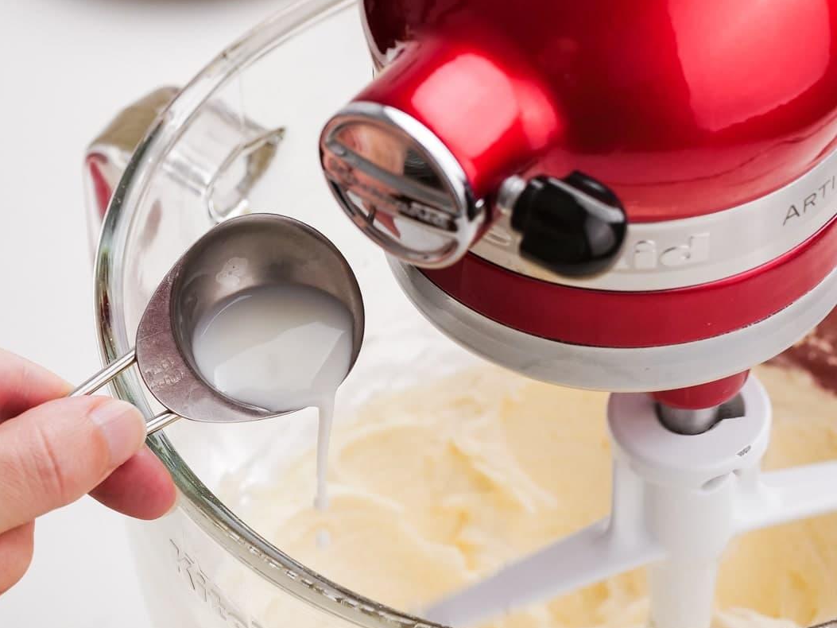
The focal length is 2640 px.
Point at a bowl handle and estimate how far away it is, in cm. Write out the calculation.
Location: (194, 160)
Opposite edges: (85, 165), (280, 144)
Span in the image = √((280 - 85)² + (165 - 144)²) = 196 px
True span ≈ 5.7 cm
Distance from the camera = focal length × true span / span in the image = 2640 × 5.7 / 196 = 76.8 cm
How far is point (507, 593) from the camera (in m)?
0.70
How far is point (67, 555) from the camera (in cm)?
89.8
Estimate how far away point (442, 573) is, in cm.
82.1
